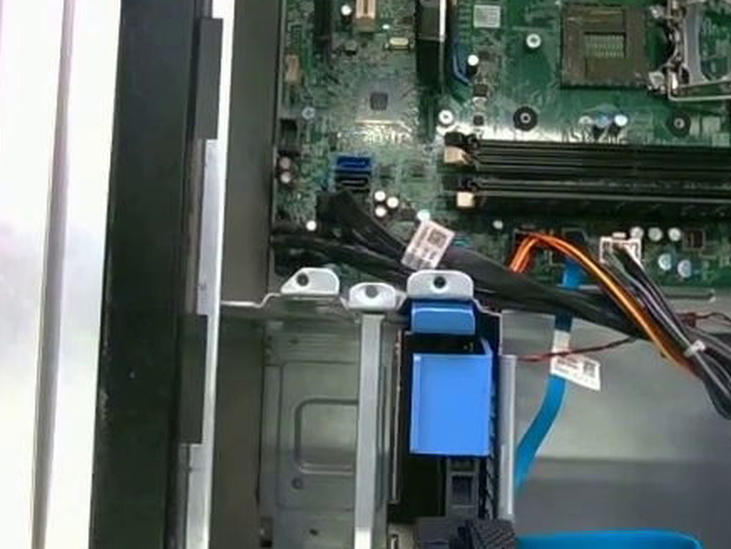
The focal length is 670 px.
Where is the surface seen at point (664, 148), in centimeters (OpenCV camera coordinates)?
(14.3, -6.0, 30.6)

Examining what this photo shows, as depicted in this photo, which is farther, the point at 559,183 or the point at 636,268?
the point at 559,183

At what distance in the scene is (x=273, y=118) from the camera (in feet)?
1.049

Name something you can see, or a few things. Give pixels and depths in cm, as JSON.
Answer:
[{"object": "motherboard", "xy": [556, 86], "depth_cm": 32.0}, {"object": "disk", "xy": [447, 405], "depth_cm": 17.1}]

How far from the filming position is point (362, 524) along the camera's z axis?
173 millimetres

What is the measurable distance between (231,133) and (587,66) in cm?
21.1

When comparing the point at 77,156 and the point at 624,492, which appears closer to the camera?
the point at 624,492

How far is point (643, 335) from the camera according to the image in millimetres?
258

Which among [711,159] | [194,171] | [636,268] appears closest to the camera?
[194,171]

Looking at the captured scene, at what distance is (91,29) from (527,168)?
0.788ft

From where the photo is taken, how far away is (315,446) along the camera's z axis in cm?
32.7

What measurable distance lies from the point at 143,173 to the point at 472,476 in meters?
0.113

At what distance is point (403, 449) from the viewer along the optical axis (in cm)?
17.4

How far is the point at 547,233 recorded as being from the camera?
11.90 inches

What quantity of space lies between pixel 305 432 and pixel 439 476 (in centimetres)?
16.4

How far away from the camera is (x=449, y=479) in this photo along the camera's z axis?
17.2 cm

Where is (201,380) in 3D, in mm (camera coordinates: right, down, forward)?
(-40, 26, 167)

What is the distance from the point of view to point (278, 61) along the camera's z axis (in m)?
0.331
